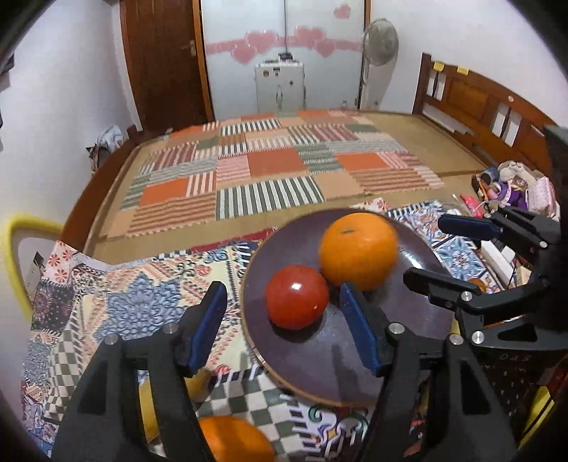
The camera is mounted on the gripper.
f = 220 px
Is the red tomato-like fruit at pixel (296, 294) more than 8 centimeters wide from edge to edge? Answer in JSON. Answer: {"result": false}
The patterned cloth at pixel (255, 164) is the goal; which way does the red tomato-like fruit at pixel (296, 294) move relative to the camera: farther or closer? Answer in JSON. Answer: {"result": "farther"}
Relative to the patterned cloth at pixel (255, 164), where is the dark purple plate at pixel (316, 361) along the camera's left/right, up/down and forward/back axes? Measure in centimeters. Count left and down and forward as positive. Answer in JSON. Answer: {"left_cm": -12.4, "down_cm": 32.2, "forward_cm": -57.2}
